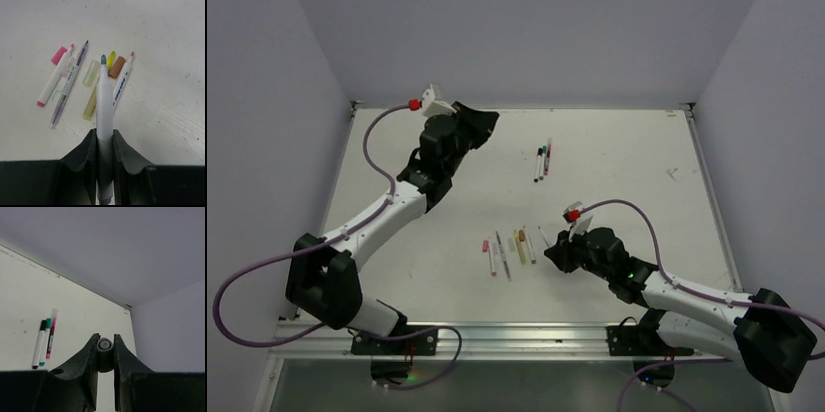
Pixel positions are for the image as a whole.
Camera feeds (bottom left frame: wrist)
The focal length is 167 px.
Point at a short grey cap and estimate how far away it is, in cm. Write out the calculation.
Pixel: (105, 354)
Opposite edges: (104, 337), (105, 372)
Size in the image = sqrt((105 - 104)**2 + (372 - 337)**2) = 35 px
Physical size ~ 2.5 cm
Depth = focal length * physical size / size in the image = 167 * 2.5 / 35 = 11.9 cm
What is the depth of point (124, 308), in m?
0.836
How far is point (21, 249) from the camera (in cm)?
45.7
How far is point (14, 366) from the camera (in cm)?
34.4
